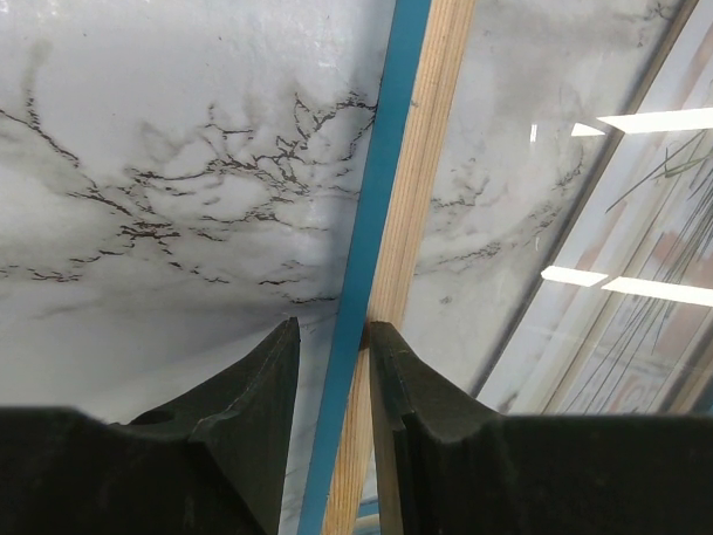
Depth of the spot at pixel (683, 13) from the viewer?
19.0 centimetres.
Where along the depth axis is the spot at pixel (448, 103), counting from the camera?
15.0 centimetres.
which one closer to camera, the spot at pixel (533, 59) or the spot at pixel (676, 219)?
The spot at pixel (533, 59).
Quick check: how far is the spot at pixel (448, 103) from the spot at pixel (46, 354)?
14.3 centimetres.
What's the camera depth reading for the spot at pixel (491, 258)?
19.2 centimetres.
Please report the distance between the lens and the spot at pixel (46, 354).
12.7 centimetres.
Depth estimate for the spot at pixel (253, 179), please.
13.7 centimetres.
Measure the straight-line distance from the spot at pixel (491, 258) to the spot at pixel (683, 13).
12.8 centimetres.
